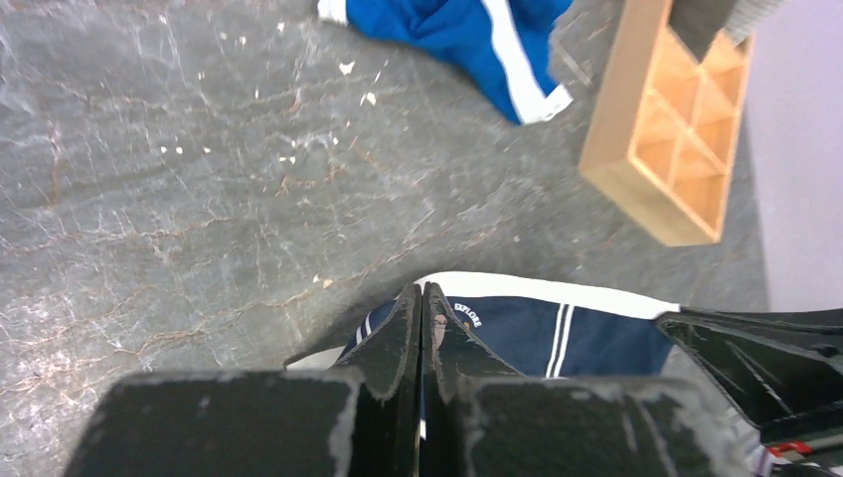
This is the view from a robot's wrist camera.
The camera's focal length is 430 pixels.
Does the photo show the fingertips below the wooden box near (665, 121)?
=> yes
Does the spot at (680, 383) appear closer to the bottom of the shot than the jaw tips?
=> yes
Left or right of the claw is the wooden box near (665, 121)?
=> right
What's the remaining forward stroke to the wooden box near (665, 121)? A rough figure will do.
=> 10 inches
